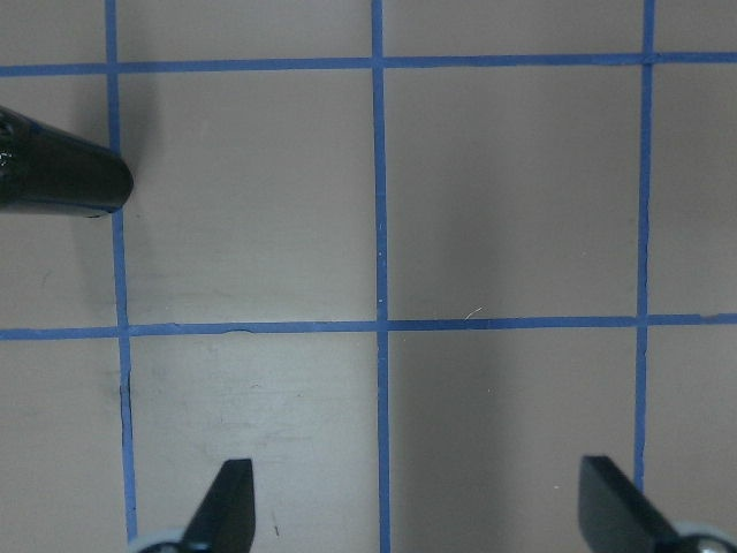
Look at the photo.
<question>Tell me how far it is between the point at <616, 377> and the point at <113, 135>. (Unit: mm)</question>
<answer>516</answer>
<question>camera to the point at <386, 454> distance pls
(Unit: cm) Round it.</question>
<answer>50</answer>
